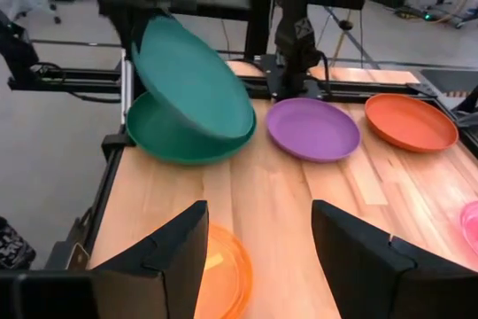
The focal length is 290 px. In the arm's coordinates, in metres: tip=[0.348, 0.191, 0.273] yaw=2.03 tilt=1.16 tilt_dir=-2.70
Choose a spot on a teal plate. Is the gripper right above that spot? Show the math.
Teal plate: pixel (190, 81)
Spot straight below the gripper: below the image
Offset right in the image ≈ -0.089 m
Offset up in the image ≈ 0.403 m
Image right, in the arm's axes = (cos(yaw), sin(yaw)) = (cos(2.03), sin(2.03)) = (-0.443, 0.896)
Image up, in the arm's axes = (-sin(yaw), cos(yaw)) = (-0.896, -0.443)
Move = offset right * image right + offset up * image up = -0.089 * (-0.443, 0.896) + 0.403 * (-0.896, -0.443) = (-0.322, -0.258) m
Target = tip + move = (0.348, 0.191) + (-0.322, -0.258) = (0.026, -0.067) m
Distance to move = sqrt((-0.322)^2 + (-0.258)^2) = 0.413 m
Lined up (within 0.02 m)? 0.413 >= 0.02, so no
